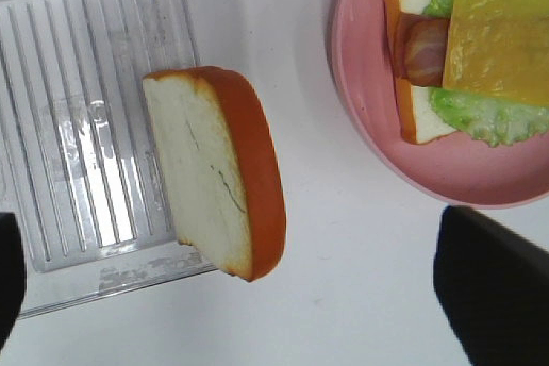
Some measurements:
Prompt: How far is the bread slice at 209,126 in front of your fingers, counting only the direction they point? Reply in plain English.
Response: The bread slice at 209,126 lies ahead of the gripper tips, along the gripper axis, by 0.113 m.

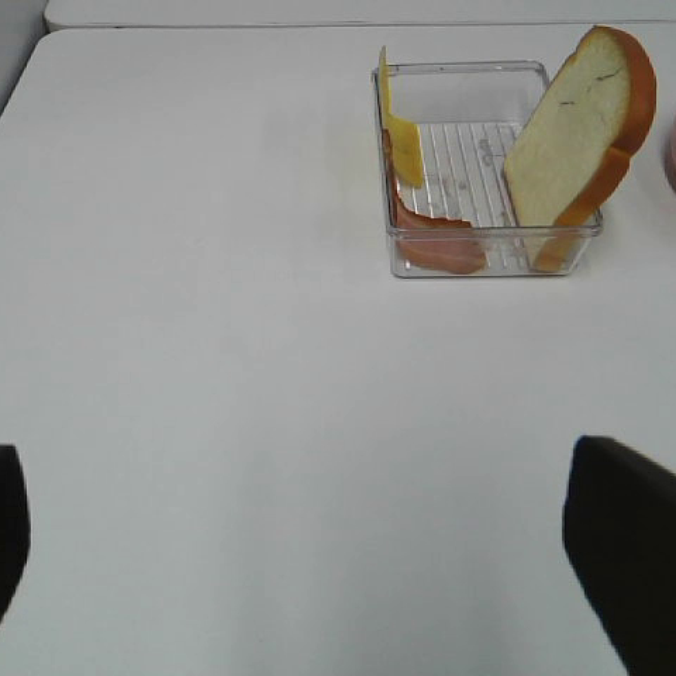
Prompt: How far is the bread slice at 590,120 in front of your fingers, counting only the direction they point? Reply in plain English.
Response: The bread slice at 590,120 lies ahead of the gripper tips, along the gripper axis, by 0.331 m.

